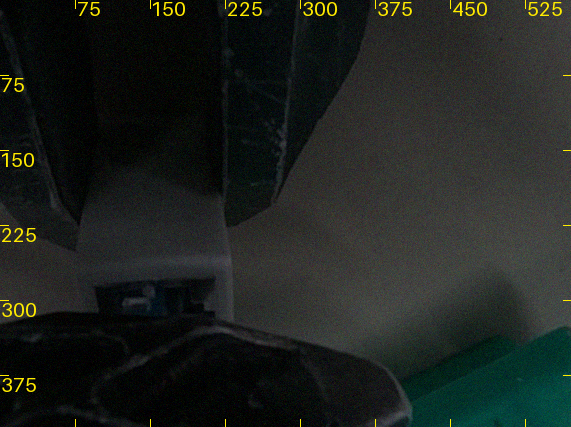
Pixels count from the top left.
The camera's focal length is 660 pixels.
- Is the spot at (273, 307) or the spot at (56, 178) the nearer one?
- The spot at (56, 178).
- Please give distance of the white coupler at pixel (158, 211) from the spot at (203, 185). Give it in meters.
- Roughly 0.008 m.
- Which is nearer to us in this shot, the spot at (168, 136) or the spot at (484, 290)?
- The spot at (168, 136).
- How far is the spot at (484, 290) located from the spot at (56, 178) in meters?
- Roughly 0.081 m.
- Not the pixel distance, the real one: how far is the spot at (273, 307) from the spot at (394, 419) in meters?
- Roughly 0.060 m.
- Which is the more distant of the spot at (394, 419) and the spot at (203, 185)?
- The spot at (203, 185).
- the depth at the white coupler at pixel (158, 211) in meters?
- Roughly 0.079 m.
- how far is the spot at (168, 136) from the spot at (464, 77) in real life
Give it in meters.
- Roughly 0.042 m.
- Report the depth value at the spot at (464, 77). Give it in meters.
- Roughly 0.097 m.
